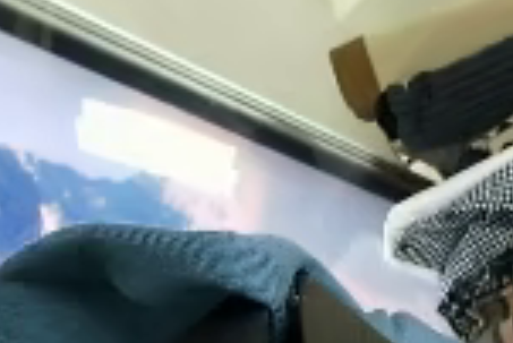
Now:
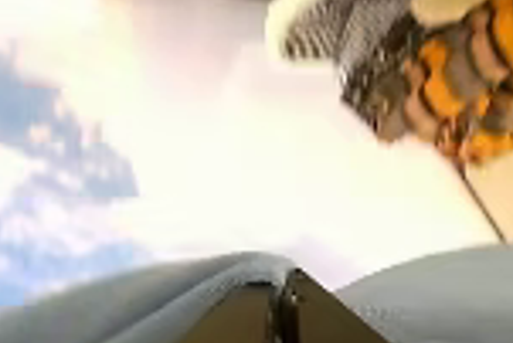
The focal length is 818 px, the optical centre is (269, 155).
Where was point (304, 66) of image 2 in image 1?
[411, 269]
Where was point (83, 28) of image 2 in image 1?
[227, 182]
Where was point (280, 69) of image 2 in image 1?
[388, 266]
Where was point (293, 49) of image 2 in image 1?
[405, 251]
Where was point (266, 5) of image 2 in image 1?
[388, 209]
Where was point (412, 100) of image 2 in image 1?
[507, 324]
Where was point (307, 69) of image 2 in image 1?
[413, 273]
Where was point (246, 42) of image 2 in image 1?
[363, 234]
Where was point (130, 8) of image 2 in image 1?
[270, 177]
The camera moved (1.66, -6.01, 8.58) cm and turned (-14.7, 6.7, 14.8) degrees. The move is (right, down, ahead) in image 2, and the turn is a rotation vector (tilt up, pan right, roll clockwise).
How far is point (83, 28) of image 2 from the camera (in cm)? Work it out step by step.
In image 1: (227, 182)
Lens distortion: small
With the camera's turn undone = (227, 182) rotated by (14.7, -6.7, -14.8) degrees = (109, -7)
Disparity in y = -7 - 28 = -35 px
Pixels from centre = -7 - 155 = -162 px
Depth = (focal length * move down - pixels from centre * move ahead) / disparity = (818 * (-6.01) - (-162) * 8.58) / (-35) = (-4916.18 - (-1389.96)) / (-35) = -3526.22 / (-35) = 100.7 cm
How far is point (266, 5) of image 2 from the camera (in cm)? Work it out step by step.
In image 1: (388, 209)
Lens distortion: small
With the camera's turn undone = (388, 209) rotated by (14.7, -6.7, -14.8) degrees = (276, -21)
Disparity in y = -21 - 5 = -26 px
Pixels from centre = -21 - 155 = -176 px
Depth = (focal length * move down - pixels from centre * move ahead) / disparity = (818 * (-6.01) - (-176) * 8.58) / (-26) = (-4916.18 - (-1510.08)) / (-26) = -3406.1 / (-26) = 131.0 cm
